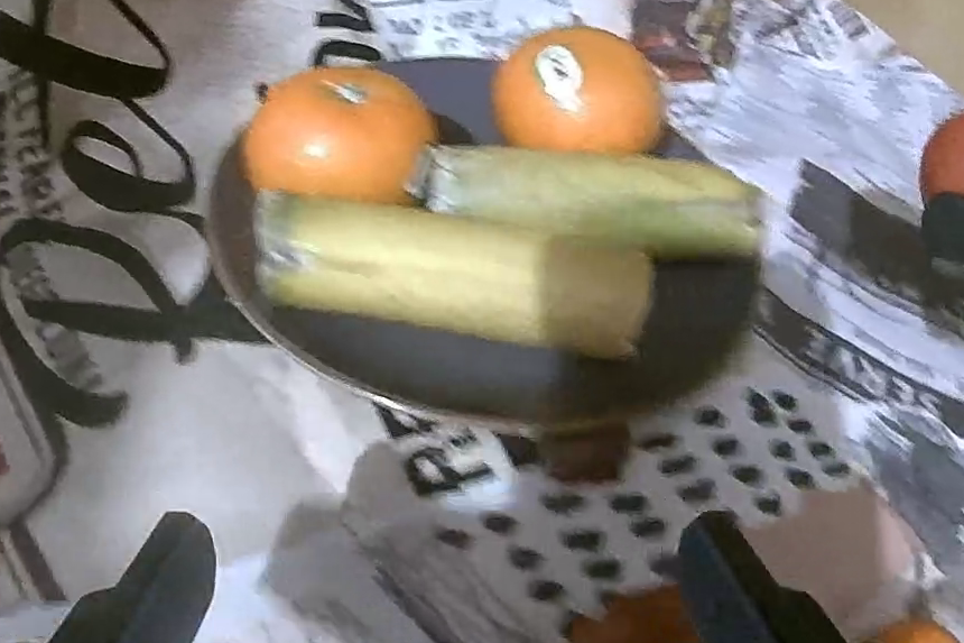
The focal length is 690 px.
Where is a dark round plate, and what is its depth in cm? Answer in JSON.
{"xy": [419, 369], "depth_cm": 19.1}
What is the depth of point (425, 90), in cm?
28.6
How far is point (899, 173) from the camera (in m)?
0.324
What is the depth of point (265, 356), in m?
0.202
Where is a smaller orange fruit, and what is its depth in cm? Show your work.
Location: (332, 131)
Opposite edges: (251, 121), (432, 142)
Apparent size = √((432 − 251)² + (142 − 121)²) = 182 px
True size ≈ 5.8 cm
Depth = focal length × true size ÷ apparent size = 690 × 5.8 ÷ 182 = 22.0 cm
